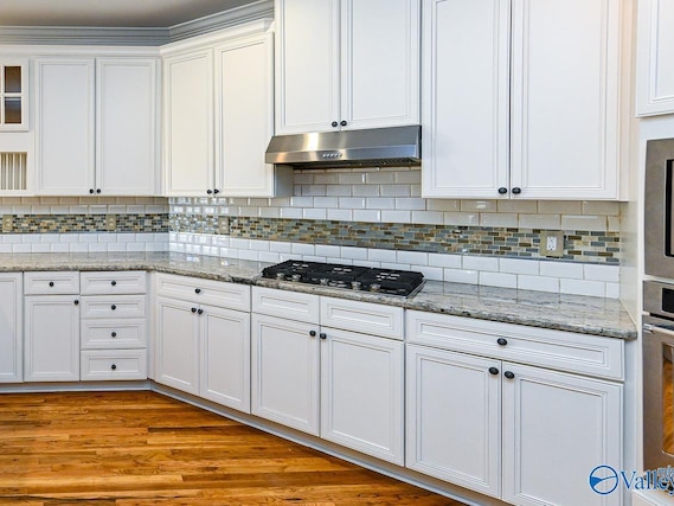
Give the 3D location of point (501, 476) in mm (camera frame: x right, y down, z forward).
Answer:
(644, 876, 2267)

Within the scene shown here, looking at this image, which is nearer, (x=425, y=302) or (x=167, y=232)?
(x=425, y=302)

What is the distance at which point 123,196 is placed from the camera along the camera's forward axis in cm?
398

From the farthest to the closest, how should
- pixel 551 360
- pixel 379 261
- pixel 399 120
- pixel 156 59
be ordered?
pixel 156 59 → pixel 379 261 → pixel 399 120 → pixel 551 360

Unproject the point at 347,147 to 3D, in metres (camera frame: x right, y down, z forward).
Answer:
(0.05, -0.52, 2.84)

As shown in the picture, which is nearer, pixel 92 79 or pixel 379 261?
pixel 379 261

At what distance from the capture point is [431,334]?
2425mm

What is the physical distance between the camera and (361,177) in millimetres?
3316

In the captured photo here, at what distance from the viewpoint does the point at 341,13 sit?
2927 mm

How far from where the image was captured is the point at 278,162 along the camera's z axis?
315 centimetres

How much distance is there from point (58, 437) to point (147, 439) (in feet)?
1.55

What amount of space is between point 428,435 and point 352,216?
4.52 feet

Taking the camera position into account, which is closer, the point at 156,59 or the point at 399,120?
the point at 399,120

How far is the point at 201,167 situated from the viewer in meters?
3.69

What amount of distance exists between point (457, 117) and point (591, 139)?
0.57m

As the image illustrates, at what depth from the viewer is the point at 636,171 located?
83.0 inches

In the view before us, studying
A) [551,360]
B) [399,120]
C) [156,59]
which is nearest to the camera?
[551,360]

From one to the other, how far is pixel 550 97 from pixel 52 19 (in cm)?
343

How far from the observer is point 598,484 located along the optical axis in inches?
80.7

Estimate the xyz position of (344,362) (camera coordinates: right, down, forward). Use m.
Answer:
(0.03, 0.51, 2.72)

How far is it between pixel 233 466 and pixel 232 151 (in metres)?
1.82

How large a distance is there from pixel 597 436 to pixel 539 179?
1.02 meters

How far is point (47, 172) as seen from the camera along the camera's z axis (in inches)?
154
